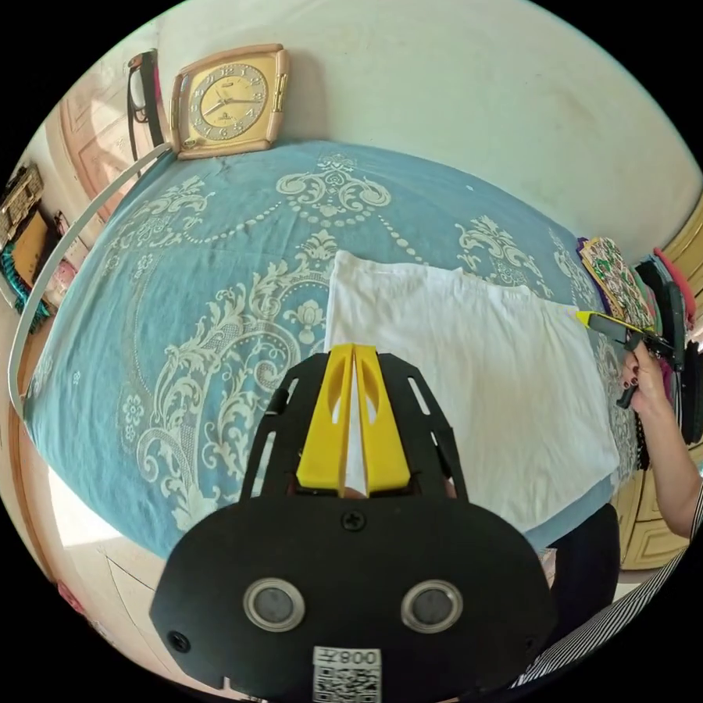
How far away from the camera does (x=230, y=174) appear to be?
46.2 centimetres

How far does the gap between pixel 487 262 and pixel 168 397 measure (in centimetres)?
67.8

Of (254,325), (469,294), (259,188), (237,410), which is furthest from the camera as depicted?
(259,188)

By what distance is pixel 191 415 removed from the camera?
0.802ft

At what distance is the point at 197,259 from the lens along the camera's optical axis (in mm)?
342

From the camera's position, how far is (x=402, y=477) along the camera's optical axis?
6.1 centimetres

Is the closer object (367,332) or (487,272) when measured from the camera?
(367,332)

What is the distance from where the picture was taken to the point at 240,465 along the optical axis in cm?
23.2

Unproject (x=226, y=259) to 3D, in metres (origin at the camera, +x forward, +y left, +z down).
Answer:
(0.349, 0.232, -0.171)

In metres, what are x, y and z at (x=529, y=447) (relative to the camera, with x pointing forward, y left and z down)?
(0.274, -0.298, 0.159)

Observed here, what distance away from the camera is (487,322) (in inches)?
14.06

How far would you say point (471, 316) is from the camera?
355mm

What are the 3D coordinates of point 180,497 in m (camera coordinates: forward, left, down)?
(0.197, 0.229, 0.192)

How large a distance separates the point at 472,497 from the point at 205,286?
1.750ft

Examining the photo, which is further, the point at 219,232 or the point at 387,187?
the point at 387,187

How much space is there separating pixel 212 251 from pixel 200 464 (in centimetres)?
37.4

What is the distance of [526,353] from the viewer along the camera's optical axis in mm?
344

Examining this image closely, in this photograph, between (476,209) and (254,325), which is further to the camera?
(476,209)

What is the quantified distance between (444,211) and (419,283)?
0.315 metres

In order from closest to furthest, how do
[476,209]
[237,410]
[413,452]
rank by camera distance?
[413,452] < [237,410] < [476,209]

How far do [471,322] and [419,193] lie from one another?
424 mm

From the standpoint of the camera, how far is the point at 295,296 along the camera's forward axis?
1.104 feet

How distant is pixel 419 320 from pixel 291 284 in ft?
0.700
